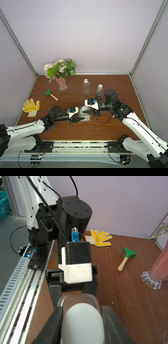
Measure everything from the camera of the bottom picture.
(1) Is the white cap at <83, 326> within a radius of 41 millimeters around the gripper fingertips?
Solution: Yep.
